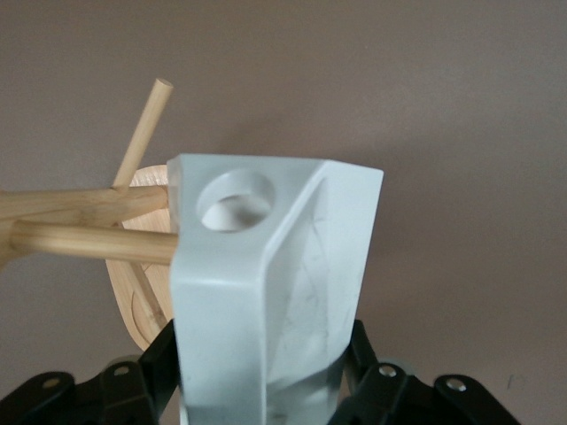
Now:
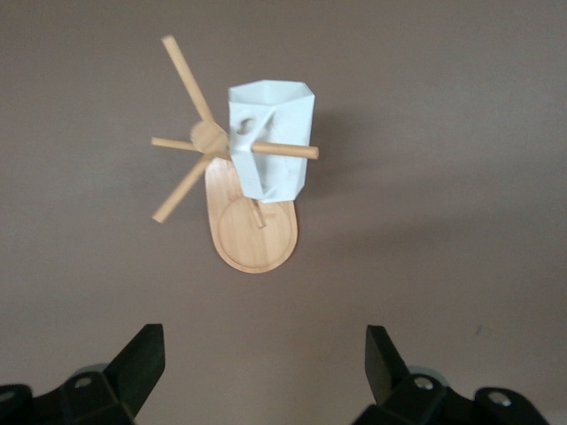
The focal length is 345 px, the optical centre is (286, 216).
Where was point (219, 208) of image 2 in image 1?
[128, 279]
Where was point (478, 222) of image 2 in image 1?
[495, 243]
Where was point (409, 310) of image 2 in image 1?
[421, 374]
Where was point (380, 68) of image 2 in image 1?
[342, 45]
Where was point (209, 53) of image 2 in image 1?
[78, 41]
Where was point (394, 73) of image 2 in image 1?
[362, 50]
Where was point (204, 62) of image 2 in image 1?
[71, 56]
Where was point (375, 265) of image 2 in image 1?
[368, 322]
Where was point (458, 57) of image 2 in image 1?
[445, 21]
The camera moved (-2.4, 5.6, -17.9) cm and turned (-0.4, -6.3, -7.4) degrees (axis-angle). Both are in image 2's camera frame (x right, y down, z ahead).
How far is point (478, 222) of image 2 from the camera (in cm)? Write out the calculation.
Match in image 1: (495, 243)
Lens distortion: small
Corrected for the turn = (495, 243) rotated by (0.4, 6.3, 7.4) degrees = (545, 274)
Shift in x = 545 - 478 = 67 px
Pixels from centre = 545 - 286 = 259 px
Depth = (focal length · move right - pixels from centre · move ahead) / shift = (345 · (-2.4) - 259 · (-17.9)) / 67 = (-828 - (-4636.1)) / 67 = 3808.1 / 67 = 56.8 cm
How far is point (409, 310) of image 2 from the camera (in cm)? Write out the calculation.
Match in image 1: (421, 374)
Lens distortion: small
Corrected for the turn = (421, 374) rotated by (0.4, 6.3, 7.4) degrees = (443, 398)
Shift in y = 398 - 310 = 88 px
Pixels from centre = 398 - 216 = 182 px
Depth = (focal length · move down - pixels from centre · move ahead) / shift = (345 · 5.6 - 182 · (-17.9)) / 88 = (1932 - (-3257.8)) / 88 = 5189.8 / 88 = 59.0 cm
